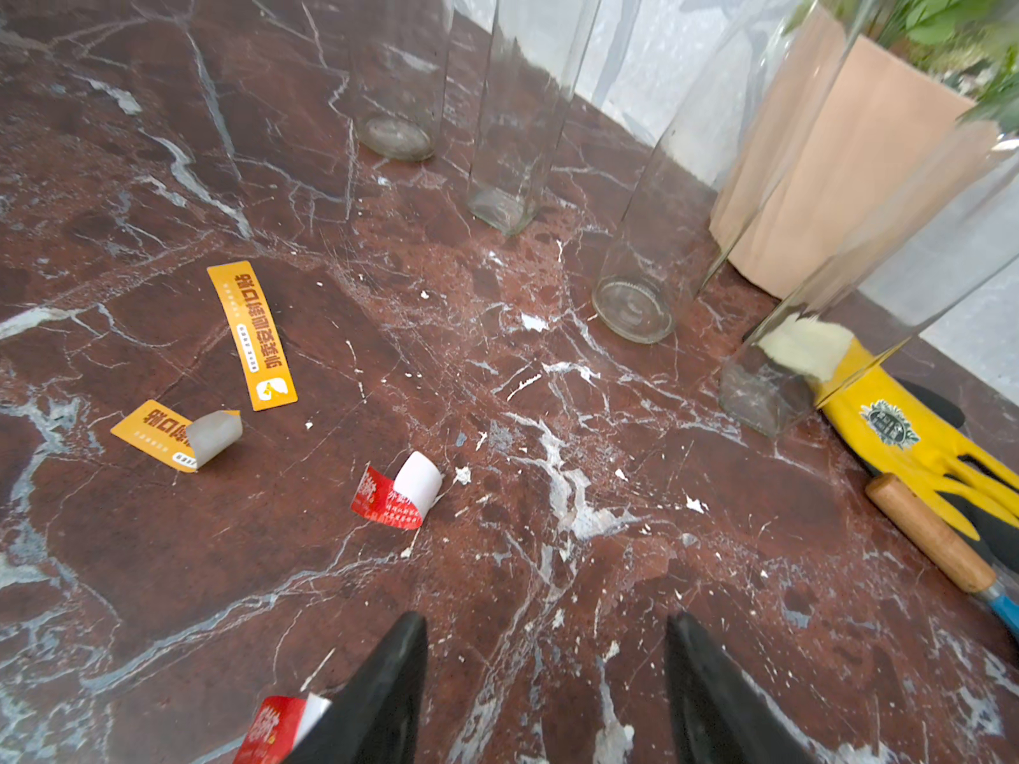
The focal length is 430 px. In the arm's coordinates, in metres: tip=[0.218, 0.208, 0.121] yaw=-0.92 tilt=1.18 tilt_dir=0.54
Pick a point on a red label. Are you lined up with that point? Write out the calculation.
Red label: at (276, 727)
Where the gripper would land if lowered straight down: (473, 697)
Gap right in the picture ≈ -0.070 m
Gap up in the picture ≈ -0.012 m
Picture right, in the arm's axes = (cos(yaw), sin(yaw)) = (cos(-0.92), sin(-0.92)) = (0.606, -0.796)
Picture up, in the arm's axes = (-sin(yaw), cos(yaw)) = (0.796, 0.606)
Move = gap right * picture right + gap up * picture up = -0.070 * (0.606, -0.796) + (-0.012) * (0.796, 0.606) = (-0.052, 0.048) m
New position = tip + move = (0.218, 0.208) + (-0.052, 0.048) = (0.166, 0.256) m
Distance to move = sqrt((-0.052)^2 + 0.048^2) = 0.071 m
Lined up (within 0.02 m)? 0.071 >= 0.02, so no
